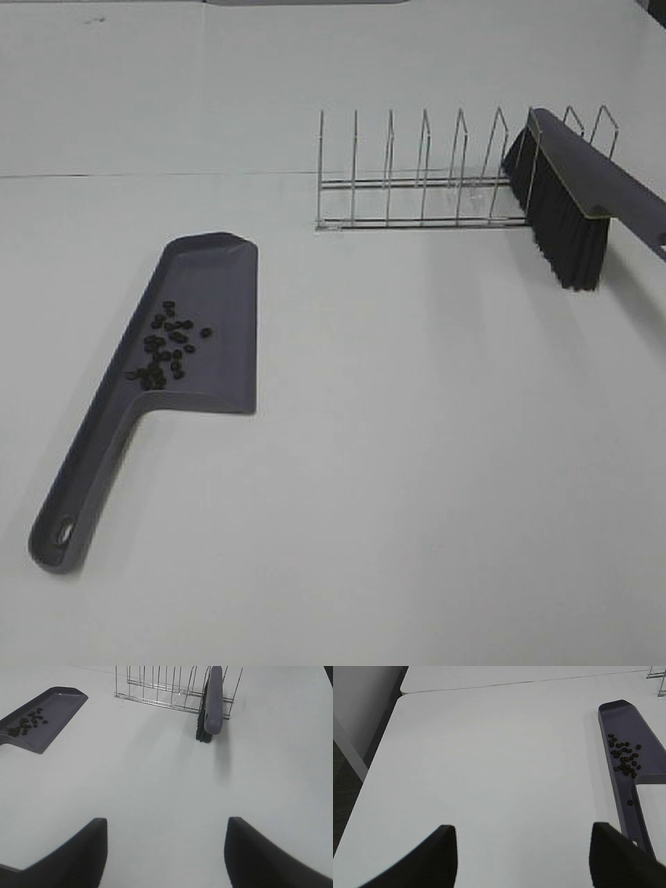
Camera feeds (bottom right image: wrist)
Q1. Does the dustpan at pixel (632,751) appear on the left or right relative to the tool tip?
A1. Right.

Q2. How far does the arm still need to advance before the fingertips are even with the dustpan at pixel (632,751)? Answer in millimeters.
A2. 340mm.

